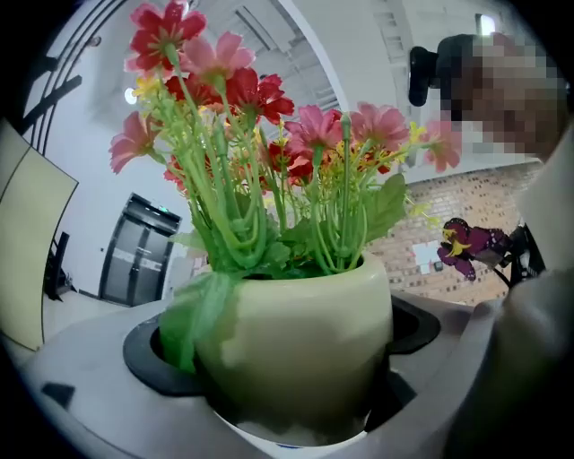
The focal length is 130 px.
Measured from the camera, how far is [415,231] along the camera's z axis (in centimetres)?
117.4

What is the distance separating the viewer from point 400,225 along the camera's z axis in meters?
1.290

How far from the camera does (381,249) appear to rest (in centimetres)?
131.8

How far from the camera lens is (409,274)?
3.510 feet

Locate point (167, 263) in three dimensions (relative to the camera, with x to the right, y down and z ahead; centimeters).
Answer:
(-402.3, 114.1, 346.7)

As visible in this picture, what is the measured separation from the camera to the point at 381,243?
4.403 ft

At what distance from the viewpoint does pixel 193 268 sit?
334.9 cm

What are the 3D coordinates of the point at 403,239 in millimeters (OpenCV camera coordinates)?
(1210, 126, 1224)

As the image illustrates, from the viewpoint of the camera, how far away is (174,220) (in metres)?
3.866

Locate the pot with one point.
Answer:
(296, 345)

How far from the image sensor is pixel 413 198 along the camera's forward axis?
1.291m
